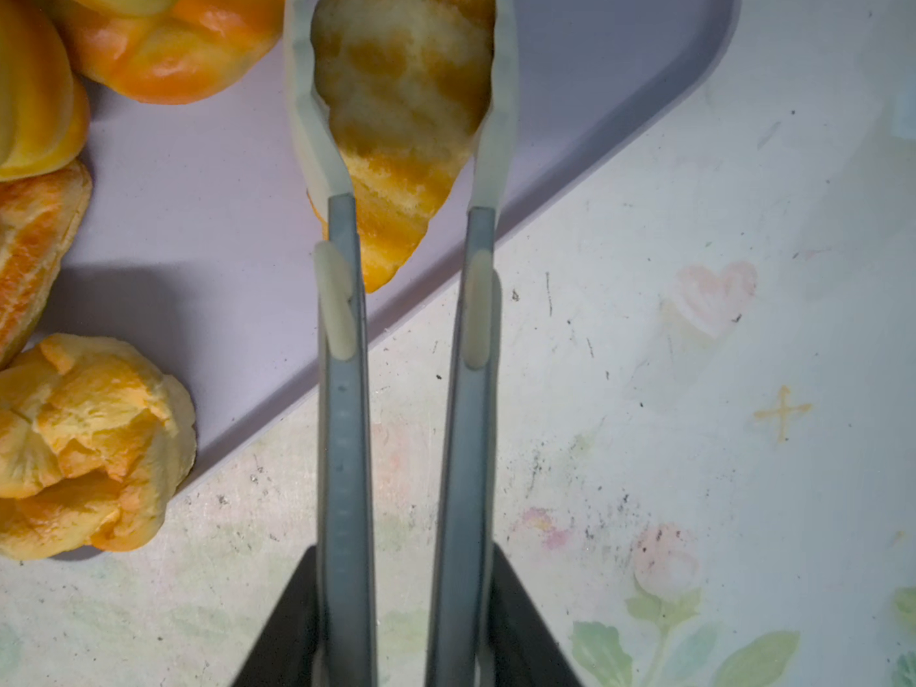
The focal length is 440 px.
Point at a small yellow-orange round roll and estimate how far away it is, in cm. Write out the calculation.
Location: (76, 458)
Opposite edges: (66, 334), (85, 545)
Apparent size = √((85 − 66)² + (545 − 334)²) = 212 px
Physical size ≈ 8.0 cm
Depth = focal length × physical size / apparent size = 440 × 8.0 / 212 = 16.6 cm
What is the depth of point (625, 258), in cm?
19.3
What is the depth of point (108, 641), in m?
0.242
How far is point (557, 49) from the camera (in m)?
0.172
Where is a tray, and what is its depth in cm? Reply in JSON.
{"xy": [184, 276], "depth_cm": 19.2}
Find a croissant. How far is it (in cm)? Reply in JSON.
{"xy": [405, 9], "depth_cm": 13.1}
